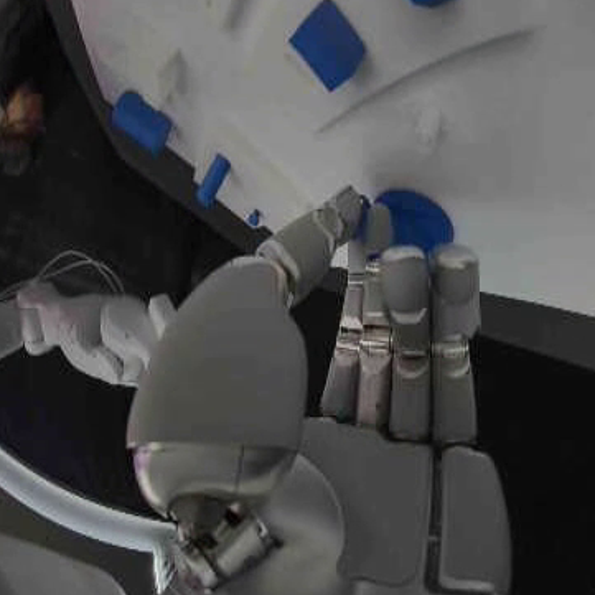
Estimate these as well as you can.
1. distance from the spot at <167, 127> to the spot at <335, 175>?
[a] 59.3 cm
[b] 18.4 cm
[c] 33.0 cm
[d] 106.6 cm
b
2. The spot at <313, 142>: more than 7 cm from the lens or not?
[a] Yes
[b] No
a
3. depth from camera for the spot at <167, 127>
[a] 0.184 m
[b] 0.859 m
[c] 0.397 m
a
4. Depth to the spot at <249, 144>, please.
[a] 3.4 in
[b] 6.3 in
b
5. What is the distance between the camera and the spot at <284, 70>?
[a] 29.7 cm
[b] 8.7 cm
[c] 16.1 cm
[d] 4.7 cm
b
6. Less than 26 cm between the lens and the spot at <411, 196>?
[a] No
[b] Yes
b
